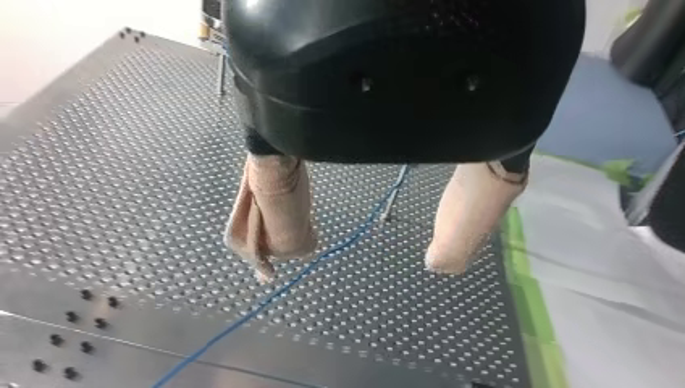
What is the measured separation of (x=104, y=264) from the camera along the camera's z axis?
59.5 cm

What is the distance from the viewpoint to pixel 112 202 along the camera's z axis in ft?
2.221

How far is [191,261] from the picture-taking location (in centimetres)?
63.4

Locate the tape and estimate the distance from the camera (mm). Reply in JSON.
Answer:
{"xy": [529, 299], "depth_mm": 742}

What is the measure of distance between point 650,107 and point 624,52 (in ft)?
0.698

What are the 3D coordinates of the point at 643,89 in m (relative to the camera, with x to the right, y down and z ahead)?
(0.862, -0.348, 1.435)

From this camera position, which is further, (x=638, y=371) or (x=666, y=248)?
(x=666, y=248)

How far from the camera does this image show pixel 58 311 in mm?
533

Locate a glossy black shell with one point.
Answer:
(404,73)

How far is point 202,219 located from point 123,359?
0.764 feet

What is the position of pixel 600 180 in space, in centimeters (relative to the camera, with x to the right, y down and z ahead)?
(57.3, -6.6, 112.1)

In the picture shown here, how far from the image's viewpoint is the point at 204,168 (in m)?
0.767

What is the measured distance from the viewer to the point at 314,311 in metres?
0.621

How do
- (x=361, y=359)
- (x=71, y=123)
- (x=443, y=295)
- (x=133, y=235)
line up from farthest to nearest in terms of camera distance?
(x=71, y=123) > (x=443, y=295) > (x=133, y=235) > (x=361, y=359)

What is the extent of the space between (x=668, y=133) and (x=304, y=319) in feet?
3.933

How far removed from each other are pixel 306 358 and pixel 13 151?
1.697ft

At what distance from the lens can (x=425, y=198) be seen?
87.0 centimetres

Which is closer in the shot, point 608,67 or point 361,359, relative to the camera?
point 361,359

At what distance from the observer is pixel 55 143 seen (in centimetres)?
73.9
